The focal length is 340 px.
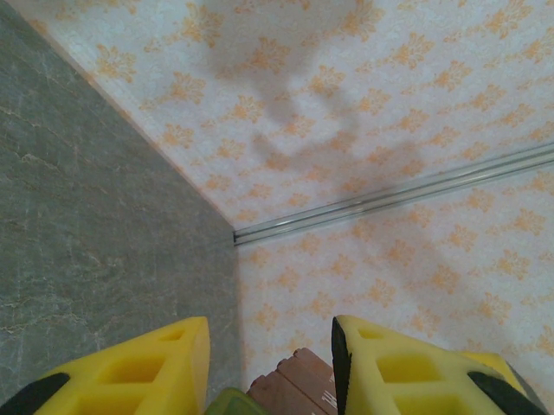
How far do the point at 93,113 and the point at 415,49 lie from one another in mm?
437

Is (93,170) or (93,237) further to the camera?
(93,170)

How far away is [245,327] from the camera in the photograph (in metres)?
0.74

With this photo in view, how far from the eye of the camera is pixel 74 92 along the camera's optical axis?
1.308ft

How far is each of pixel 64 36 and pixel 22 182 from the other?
20.1cm

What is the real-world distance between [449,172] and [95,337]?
0.71 m

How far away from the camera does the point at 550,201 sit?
0.66 meters

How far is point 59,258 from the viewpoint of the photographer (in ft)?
1.04

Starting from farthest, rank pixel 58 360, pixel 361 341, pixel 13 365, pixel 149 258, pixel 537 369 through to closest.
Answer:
pixel 537 369, pixel 149 258, pixel 58 360, pixel 13 365, pixel 361 341

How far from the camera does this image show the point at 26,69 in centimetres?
34.1

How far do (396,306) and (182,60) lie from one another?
1.879ft

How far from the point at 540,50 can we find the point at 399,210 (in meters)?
0.37

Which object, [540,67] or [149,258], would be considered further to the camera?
[540,67]

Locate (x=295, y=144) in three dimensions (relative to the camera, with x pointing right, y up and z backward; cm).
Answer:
(4.1, 11.3, -60.6)

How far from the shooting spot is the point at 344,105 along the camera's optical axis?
540 mm

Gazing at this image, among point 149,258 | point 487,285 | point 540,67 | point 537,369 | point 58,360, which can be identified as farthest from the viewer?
point 487,285

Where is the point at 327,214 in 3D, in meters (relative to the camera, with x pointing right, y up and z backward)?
(0.125, -0.015, -0.779)

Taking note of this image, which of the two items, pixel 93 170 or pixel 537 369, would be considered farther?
pixel 537 369

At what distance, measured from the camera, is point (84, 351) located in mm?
316

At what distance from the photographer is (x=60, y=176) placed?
0.34m

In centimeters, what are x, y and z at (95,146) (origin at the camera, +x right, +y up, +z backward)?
(-21.4, 7.5, -41.0)

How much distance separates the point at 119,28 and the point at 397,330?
657 mm
